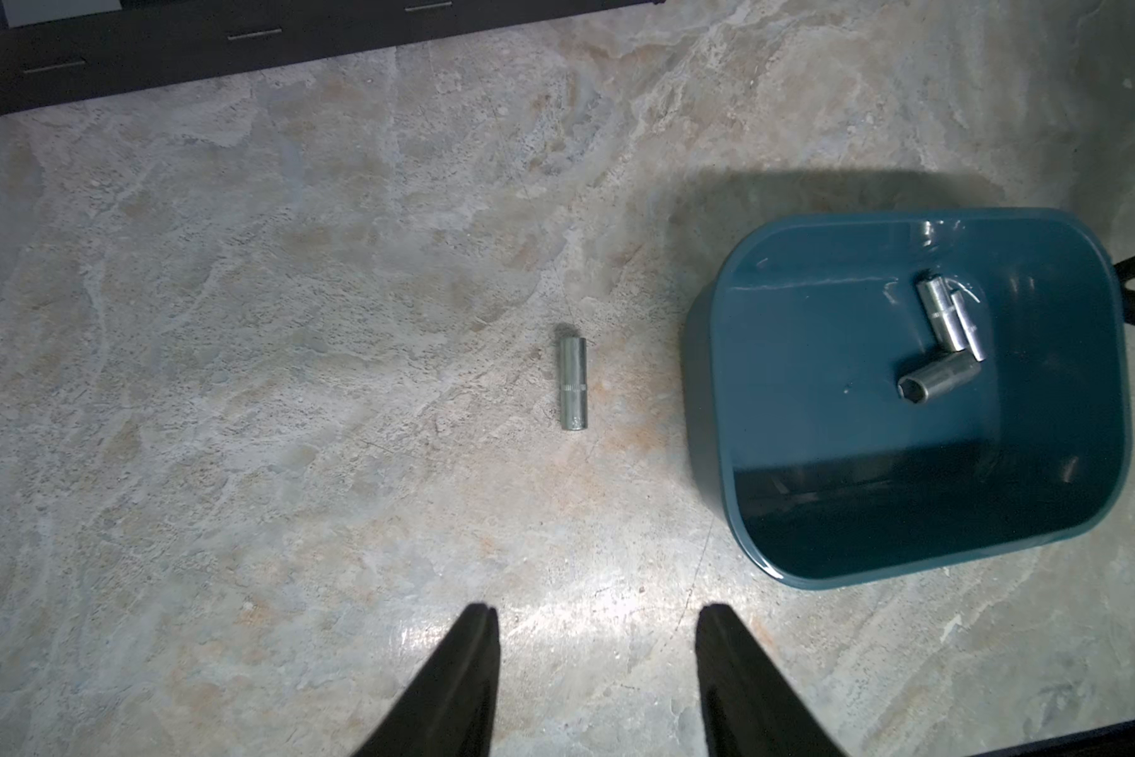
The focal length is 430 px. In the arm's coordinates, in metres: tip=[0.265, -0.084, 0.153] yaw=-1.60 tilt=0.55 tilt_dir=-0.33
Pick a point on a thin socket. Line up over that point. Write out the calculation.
Thin socket: pixel (574, 369)
Spot straight below the gripper: (552, 494)
Offset right in the image ≈ 0.011 m
Offset up in the image ≈ 0.064 m
Image right, in the arm's axes = (cos(yaw), sin(yaw)) = (cos(-1.60), sin(-1.60)) = (-0.029, -1.000)
Image up, in the arm's axes = (-sin(yaw), cos(yaw)) = (1.000, -0.029)
Move = offset right * image right + offset up * image up = 0.011 * (-0.029, -1.000) + 0.064 * (1.000, -0.029) = (0.064, -0.013) m
New position = tip + move = (0.265, -0.084) + (0.064, -0.013) = (0.329, -0.097) m
Length of the move = sqrt(0.064^2 + (-0.013)^2) = 0.065 m
Lined up to begin with (within 0.02 m)? 0.065 >= 0.02, so no
